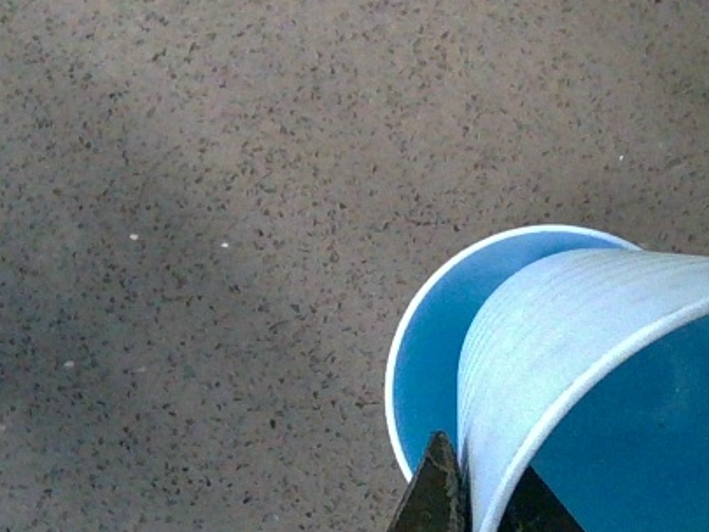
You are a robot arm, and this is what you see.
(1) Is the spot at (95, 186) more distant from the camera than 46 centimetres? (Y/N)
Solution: N
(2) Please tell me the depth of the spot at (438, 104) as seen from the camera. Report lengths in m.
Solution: Around 0.258 metres.
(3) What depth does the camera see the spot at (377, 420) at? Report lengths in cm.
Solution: I'd estimate 23.2 centimetres.
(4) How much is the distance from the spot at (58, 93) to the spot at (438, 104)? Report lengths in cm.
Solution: Roughly 14.5 centimetres.
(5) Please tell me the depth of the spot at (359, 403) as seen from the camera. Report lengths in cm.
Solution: It's roughly 23.4 centimetres from the lens.
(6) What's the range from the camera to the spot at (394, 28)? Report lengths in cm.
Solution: Approximately 26.8 centimetres.
